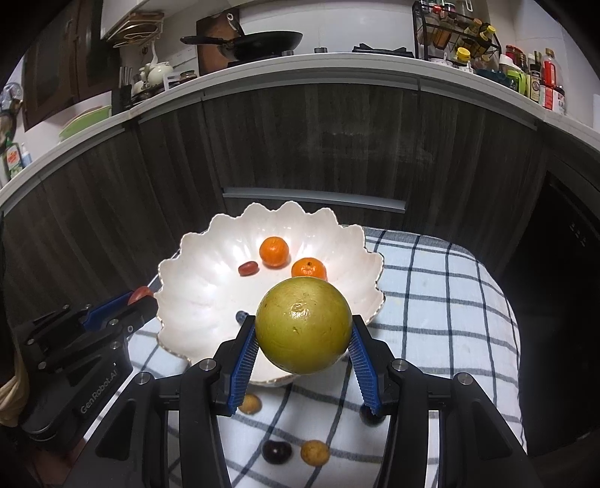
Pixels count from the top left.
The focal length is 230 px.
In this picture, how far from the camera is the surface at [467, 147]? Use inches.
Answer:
16.4 in or so.
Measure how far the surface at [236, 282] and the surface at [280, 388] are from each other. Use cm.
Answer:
Around 16.9 cm, point to point.
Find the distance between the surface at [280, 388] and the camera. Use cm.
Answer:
21.9 cm.
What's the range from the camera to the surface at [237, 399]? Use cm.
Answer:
About 7.0 cm from the camera.
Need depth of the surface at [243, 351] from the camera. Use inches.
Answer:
I'd say 3.5 in.
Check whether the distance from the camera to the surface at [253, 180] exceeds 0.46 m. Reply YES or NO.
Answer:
YES
